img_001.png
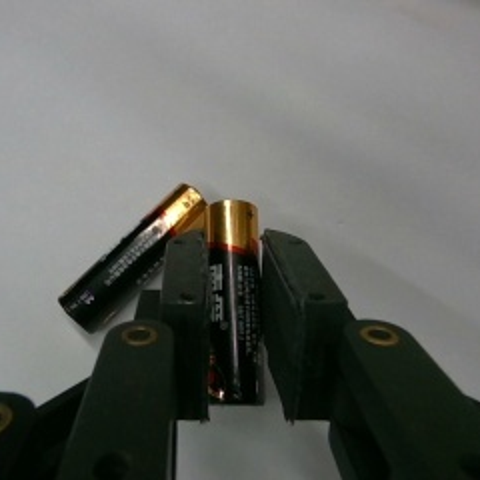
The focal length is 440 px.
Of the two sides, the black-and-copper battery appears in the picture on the left.
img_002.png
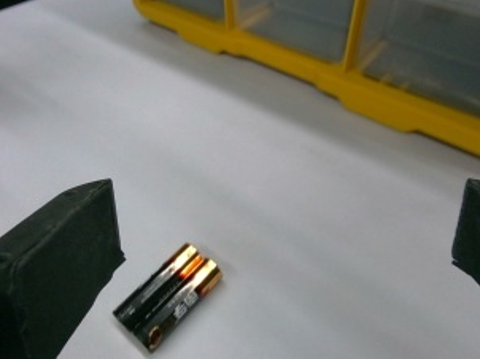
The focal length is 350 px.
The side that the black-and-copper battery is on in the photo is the left.
